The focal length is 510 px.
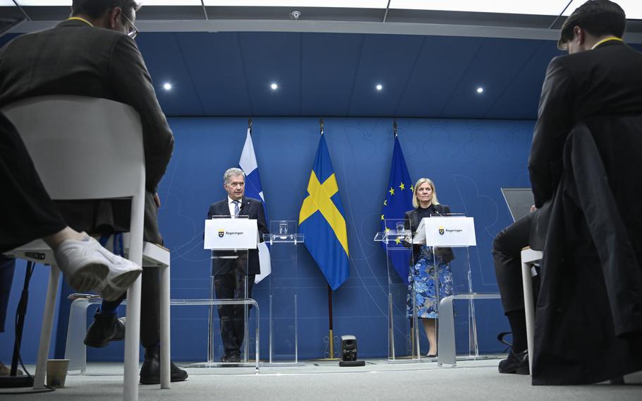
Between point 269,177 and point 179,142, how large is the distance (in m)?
1.18

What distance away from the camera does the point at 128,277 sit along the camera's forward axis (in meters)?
1.17

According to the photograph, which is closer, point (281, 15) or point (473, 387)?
point (473, 387)

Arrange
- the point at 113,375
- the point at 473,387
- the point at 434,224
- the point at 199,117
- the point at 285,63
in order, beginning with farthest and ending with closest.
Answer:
1. the point at 199,117
2. the point at 285,63
3. the point at 434,224
4. the point at 113,375
5. the point at 473,387

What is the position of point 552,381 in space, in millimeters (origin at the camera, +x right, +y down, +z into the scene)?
(637, 499, 1409)

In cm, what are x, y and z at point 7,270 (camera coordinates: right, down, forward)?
(-127, 28, 208)

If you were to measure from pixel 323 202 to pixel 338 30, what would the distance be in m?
1.96

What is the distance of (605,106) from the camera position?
151 centimetres

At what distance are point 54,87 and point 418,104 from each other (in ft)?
16.8

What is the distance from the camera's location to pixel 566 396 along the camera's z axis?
1.22 metres

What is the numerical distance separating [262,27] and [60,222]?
12.8 feet

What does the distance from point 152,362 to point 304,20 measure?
3.51 m

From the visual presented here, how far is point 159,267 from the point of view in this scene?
1771 millimetres

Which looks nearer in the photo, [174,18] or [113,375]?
[113,375]

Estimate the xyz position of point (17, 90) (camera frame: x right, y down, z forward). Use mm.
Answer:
(-832, -303, 1402)

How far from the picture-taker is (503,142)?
6.46m

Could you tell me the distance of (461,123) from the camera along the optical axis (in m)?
6.48

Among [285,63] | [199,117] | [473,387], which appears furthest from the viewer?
[199,117]

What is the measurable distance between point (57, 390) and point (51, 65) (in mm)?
1114

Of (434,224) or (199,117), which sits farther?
(199,117)

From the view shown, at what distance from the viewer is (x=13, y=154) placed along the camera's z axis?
1088 millimetres

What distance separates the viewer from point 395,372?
103 inches

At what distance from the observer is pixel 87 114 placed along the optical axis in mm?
1380
